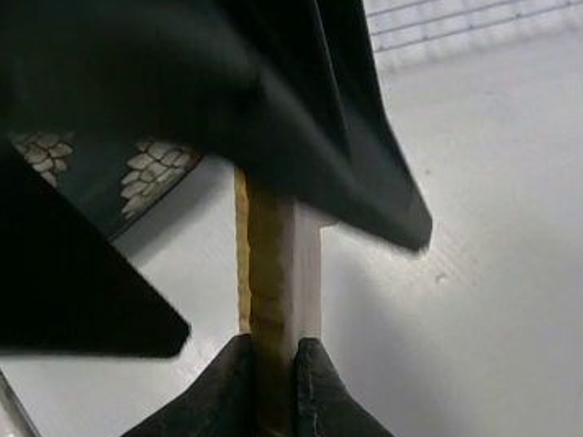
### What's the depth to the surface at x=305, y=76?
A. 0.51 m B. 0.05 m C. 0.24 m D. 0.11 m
D. 0.11 m

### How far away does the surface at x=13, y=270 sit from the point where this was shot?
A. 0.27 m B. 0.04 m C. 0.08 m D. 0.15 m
D. 0.15 m

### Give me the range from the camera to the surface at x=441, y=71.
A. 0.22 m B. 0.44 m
B. 0.44 m

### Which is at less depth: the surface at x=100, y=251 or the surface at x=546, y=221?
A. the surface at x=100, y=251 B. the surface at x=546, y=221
A. the surface at x=100, y=251

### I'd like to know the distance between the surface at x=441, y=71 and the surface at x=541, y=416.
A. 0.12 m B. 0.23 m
B. 0.23 m

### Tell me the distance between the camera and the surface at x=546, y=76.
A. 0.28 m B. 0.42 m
B. 0.42 m

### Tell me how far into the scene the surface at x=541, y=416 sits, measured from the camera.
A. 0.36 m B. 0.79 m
A. 0.36 m

